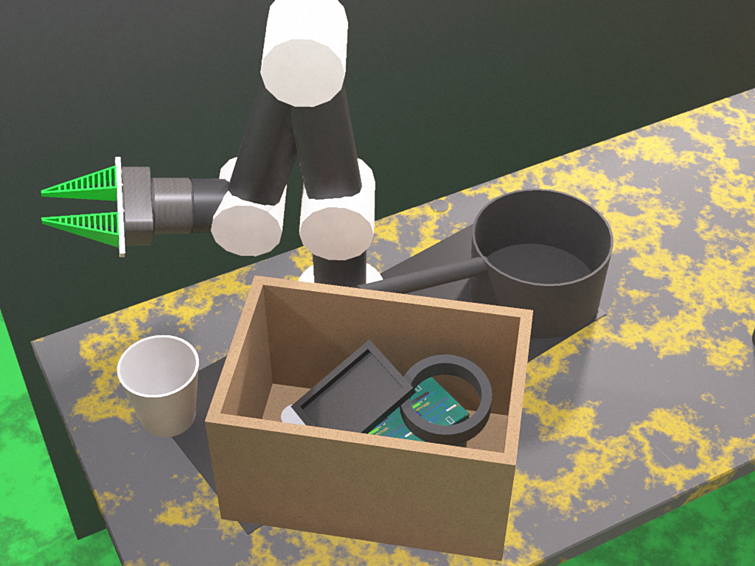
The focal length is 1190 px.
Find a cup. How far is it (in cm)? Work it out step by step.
Pixel: (161, 376)
Endpoints: (143, 338), (188, 427)
Size in the image = sqrt((188 - 143)^2 + (427 - 338)^2) = 100 px
Actual size: about 11.2 cm
Distance from the camera = focal length * actual size / size in the image = 1190 * 11.2 / 100 = 133.3 cm
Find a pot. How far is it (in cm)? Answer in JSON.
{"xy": [529, 253], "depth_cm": 154.9}
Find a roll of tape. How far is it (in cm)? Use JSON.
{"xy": [454, 430], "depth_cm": 122.2}
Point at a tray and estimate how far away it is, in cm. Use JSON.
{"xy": [355, 393], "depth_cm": 126.3}
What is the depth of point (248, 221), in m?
1.394
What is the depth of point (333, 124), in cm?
125.0
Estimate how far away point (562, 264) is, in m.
1.535
